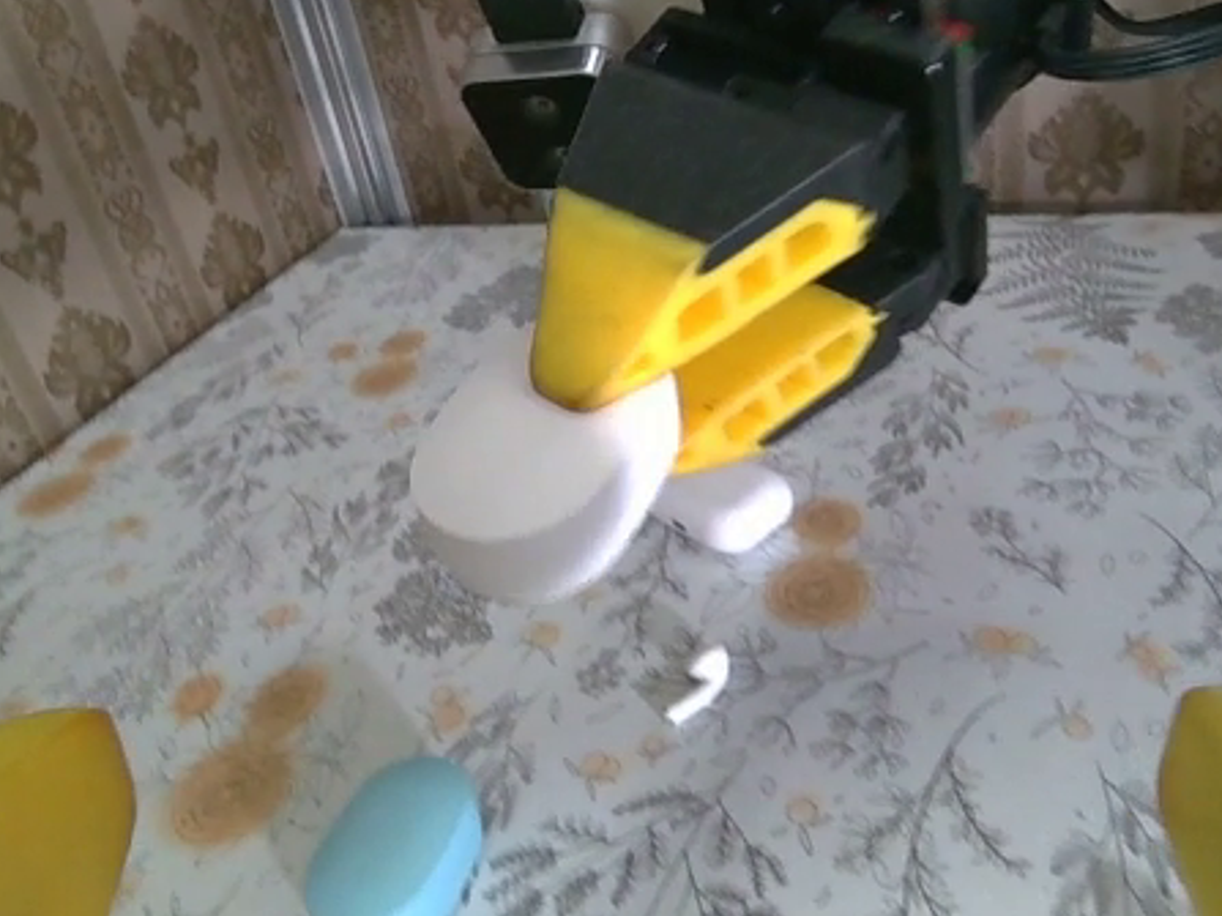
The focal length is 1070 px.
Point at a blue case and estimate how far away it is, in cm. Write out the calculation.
Pixel: (395, 859)
Edge pixels: (338, 821), (461, 903)
Size in the image = √((461 - 338)² + (903 - 821)²) = 148 px
Physical size ≈ 4.3 cm
Distance from the camera = focal length × physical size / size in the image = 1070 × 4.3 / 148 = 31.1 cm
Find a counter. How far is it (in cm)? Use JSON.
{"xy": [1051, 611], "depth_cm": 37.0}
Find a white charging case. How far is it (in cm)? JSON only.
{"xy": [534, 501], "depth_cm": 17.9}
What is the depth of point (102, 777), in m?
0.089
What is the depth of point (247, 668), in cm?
41.7
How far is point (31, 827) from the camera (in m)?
0.080
